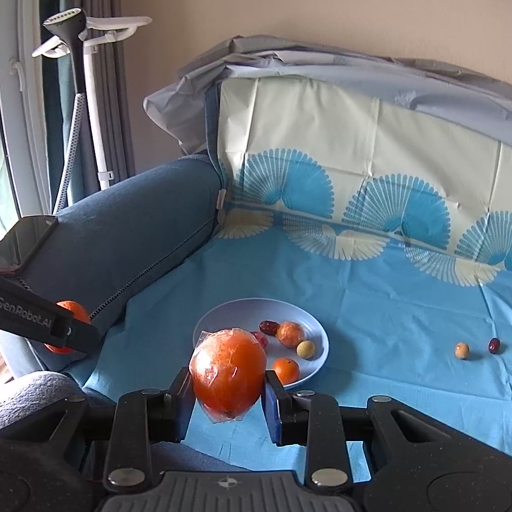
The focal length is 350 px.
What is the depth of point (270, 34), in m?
0.782
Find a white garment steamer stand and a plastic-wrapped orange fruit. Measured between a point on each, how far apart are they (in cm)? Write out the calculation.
White garment steamer stand: pixel (86, 80), depth ≈ 76.5 cm
Plastic-wrapped orange fruit: pixel (229, 377), depth ≈ 12.7 cm
Offset in the image plane ≈ 75.3 cm
Depth offset = 76.5 - 12.7 = 63.8 cm
Distance = sqrt(offset in the image plane^2 + depth offset^2) = sqrt(75.3^2 + 63.8^2) = 98.7 cm
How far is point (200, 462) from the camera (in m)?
0.358
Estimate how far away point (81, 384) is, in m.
0.440
